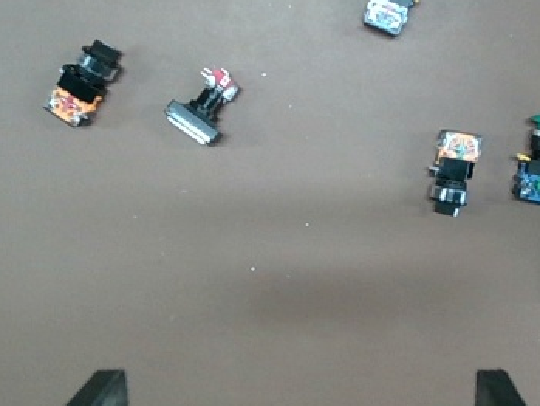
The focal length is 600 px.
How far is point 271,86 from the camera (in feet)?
1.803

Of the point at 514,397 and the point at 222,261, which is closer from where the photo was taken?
the point at 514,397

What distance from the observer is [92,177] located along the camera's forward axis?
0.582 m

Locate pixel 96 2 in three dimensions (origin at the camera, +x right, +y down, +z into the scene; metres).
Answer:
(-0.155, -0.182, 0.551)

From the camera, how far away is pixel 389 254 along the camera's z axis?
56.8 centimetres

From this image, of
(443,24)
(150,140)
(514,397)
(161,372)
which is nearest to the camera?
(514,397)

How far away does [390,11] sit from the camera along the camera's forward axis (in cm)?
50.5

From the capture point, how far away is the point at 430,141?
21.44 inches

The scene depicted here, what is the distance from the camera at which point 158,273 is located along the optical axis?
0.593 m

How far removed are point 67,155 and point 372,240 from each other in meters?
0.297

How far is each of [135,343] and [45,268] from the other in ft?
0.366

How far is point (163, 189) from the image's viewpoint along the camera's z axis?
1.894 feet

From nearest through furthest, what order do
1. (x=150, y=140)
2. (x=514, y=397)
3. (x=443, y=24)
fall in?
(x=514, y=397), (x=443, y=24), (x=150, y=140)

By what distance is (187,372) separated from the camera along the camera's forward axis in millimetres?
609

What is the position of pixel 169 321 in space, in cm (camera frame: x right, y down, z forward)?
(-9.5, 11.4, 60.1)

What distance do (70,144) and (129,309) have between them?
0.166m

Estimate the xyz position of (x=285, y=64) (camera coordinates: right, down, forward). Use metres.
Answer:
(0.015, -0.127, 0.545)

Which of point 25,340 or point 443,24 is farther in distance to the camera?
point 25,340

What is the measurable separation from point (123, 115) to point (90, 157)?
0.051 m

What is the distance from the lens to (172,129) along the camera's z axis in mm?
565

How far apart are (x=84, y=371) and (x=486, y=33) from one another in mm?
504

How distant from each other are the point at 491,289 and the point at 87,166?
15.81 inches

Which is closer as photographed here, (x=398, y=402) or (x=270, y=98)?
(x=270, y=98)
